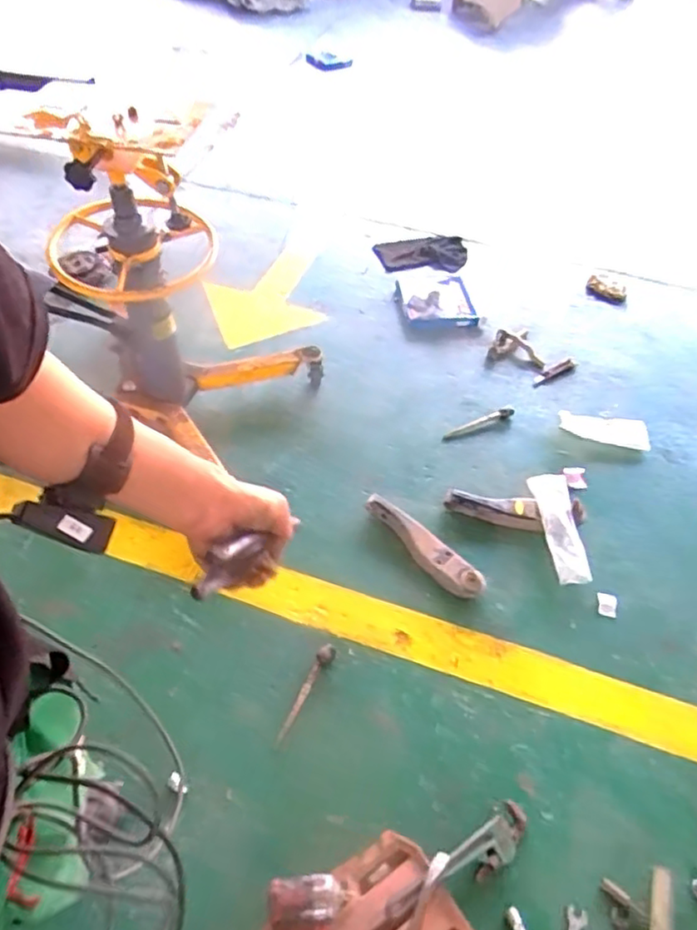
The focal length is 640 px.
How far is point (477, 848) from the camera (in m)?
1.104
